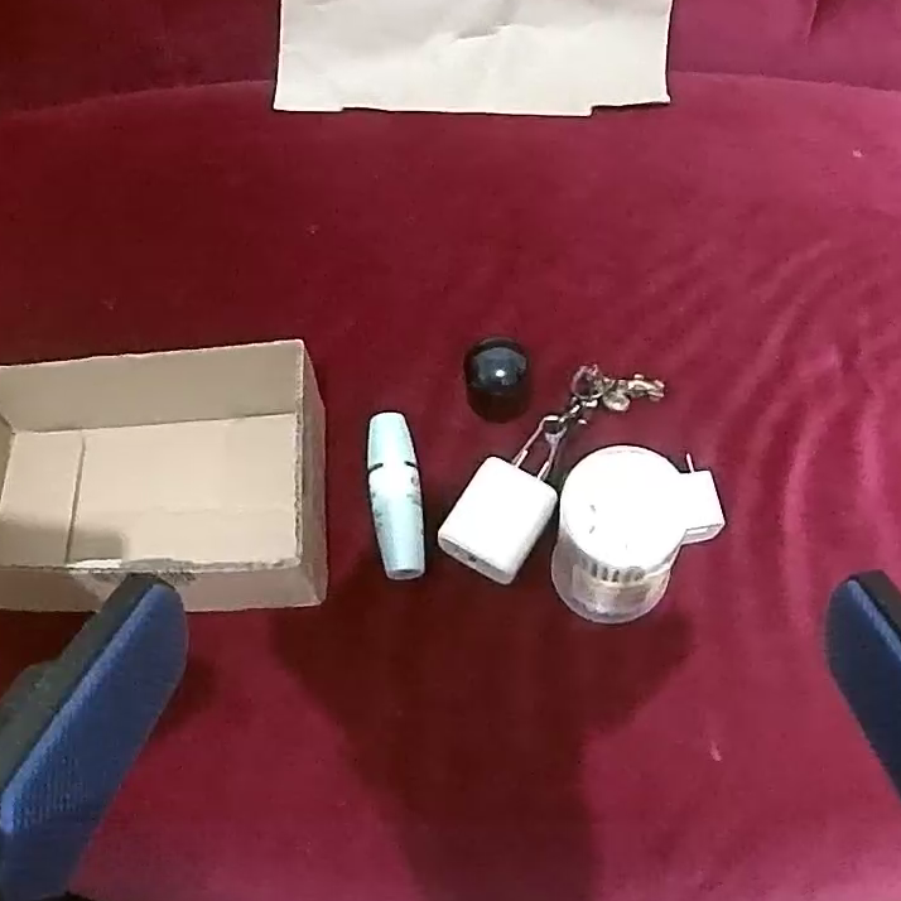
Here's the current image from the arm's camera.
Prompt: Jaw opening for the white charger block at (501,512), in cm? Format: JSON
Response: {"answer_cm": 4.3}

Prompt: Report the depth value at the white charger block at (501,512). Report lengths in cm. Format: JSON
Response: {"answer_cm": 37.4}

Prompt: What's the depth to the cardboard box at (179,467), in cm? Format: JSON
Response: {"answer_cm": 40.2}

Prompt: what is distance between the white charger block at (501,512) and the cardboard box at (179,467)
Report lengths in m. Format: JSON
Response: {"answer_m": 0.183}

